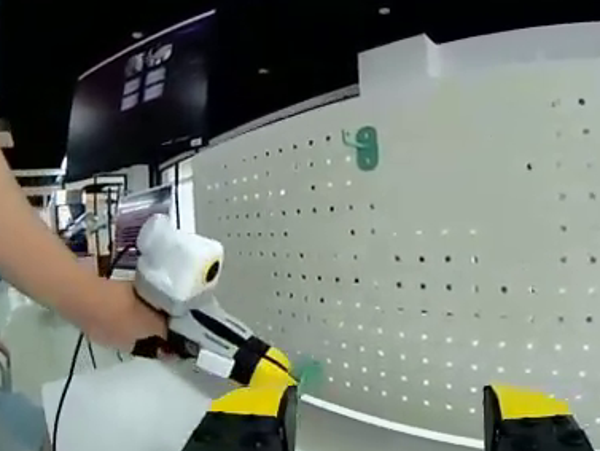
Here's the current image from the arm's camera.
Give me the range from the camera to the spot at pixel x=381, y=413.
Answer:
342 millimeters
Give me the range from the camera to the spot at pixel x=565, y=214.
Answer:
202 millimeters
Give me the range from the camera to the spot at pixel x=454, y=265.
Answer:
273 millimeters
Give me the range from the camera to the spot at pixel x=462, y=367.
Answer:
272 millimeters
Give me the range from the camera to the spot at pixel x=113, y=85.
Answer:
814 millimeters
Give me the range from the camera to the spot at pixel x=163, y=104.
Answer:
743 millimeters
